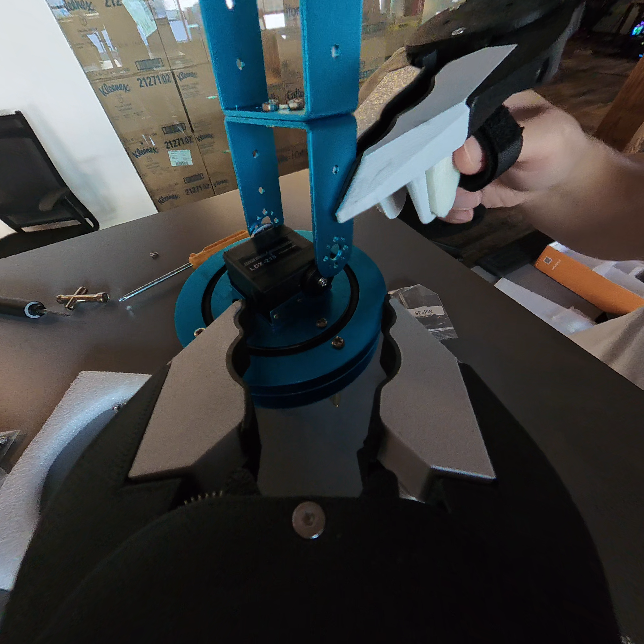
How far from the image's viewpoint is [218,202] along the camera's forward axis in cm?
38.2

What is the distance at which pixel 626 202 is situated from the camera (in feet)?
0.703

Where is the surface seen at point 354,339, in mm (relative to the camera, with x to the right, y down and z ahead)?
(15, 9, 134)

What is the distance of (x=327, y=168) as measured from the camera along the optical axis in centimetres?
10.8

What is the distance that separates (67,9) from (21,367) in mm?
2267

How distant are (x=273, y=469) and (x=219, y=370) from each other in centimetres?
11.2

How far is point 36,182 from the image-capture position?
1601 mm

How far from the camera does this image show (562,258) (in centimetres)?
86.4

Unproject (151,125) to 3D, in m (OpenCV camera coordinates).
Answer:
(-1.152, -1.322, 1.880)

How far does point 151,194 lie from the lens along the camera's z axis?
84.63 inches

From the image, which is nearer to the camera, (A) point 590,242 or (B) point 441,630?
(B) point 441,630

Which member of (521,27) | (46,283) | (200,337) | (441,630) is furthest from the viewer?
(46,283)

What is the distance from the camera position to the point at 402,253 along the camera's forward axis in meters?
0.297

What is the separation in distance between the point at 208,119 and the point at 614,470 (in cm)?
262.0

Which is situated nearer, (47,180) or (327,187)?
(327,187)

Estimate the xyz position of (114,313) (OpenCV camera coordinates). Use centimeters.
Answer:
(-19.5, -0.7, 25.9)

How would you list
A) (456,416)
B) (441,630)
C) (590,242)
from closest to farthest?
(441,630) < (456,416) < (590,242)

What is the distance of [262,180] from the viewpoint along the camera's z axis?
0.145 m

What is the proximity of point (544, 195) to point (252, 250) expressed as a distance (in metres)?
0.218

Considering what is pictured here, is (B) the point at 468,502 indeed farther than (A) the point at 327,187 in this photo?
No

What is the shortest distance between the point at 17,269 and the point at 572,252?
1341mm

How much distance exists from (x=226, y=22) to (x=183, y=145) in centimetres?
247.7

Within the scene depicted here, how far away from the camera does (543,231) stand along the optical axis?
10.01 inches
